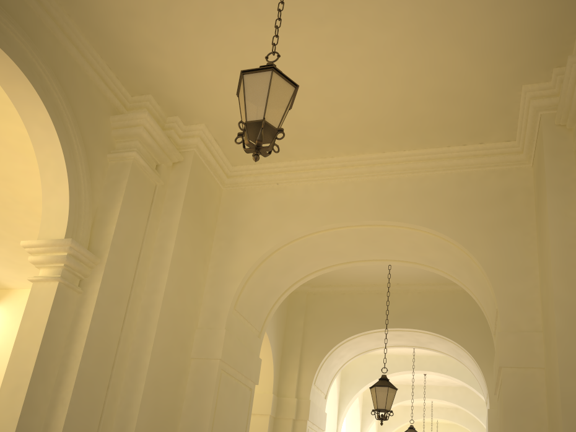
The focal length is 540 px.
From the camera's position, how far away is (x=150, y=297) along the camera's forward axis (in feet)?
22.4

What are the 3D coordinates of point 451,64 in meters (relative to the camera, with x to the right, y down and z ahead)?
(1.83, -1.68, 6.39)

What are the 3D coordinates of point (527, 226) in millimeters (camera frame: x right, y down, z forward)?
(3024, 131, 6875)

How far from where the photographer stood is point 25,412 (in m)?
5.26

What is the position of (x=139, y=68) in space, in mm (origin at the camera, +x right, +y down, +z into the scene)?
(-1824, -1780, 7045)

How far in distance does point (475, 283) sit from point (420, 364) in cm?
919

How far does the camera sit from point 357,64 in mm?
6566

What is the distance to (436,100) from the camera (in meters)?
6.89

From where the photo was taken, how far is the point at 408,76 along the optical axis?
6620mm

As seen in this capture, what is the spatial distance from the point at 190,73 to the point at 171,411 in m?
4.24

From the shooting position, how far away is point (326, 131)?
300 inches

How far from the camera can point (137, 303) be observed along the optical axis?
6761 millimetres

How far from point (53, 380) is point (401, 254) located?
5.14m

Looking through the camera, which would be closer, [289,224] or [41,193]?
[289,224]

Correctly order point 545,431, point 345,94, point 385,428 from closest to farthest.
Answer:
point 545,431, point 345,94, point 385,428

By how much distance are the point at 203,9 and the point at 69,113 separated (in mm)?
1885

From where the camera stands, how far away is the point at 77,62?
6.75m

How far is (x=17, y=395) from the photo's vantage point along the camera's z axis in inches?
209

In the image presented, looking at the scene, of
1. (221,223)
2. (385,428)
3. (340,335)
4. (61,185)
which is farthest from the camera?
(385,428)

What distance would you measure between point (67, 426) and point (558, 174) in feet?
19.4

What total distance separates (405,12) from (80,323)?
4.78 m

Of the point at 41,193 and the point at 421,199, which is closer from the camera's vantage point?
the point at 421,199

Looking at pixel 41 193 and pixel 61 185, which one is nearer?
pixel 61 185
